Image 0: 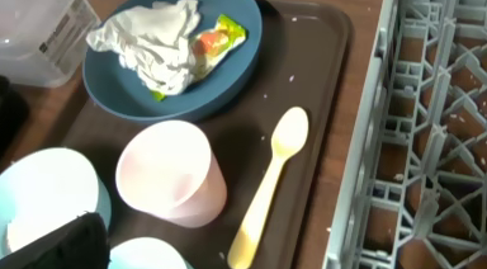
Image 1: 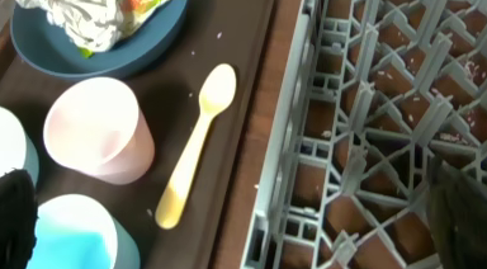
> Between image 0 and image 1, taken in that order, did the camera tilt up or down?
down
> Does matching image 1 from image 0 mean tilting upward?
no
